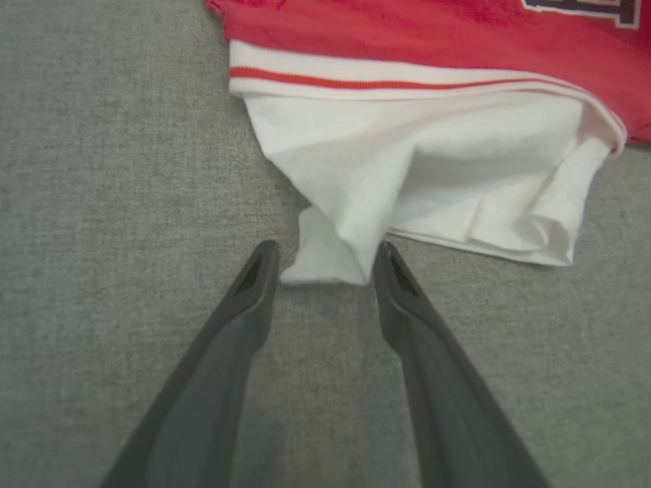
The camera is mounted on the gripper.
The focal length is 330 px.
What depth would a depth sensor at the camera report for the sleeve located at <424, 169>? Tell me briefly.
Measured from the camera, the sleeve located at <424, 169> is 10.6 centimeters away.

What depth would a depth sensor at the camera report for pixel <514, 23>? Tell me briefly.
Measured from the camera, pixel <514, 23> is 15.1 centimeters away.

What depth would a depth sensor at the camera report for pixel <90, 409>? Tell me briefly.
Measured from the camera, pixel <90, 409> is 7.9 centimeters away.

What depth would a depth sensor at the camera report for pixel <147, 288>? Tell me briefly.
Measured from the camera, pixel <147, 288> is 8.9 centimeters away.

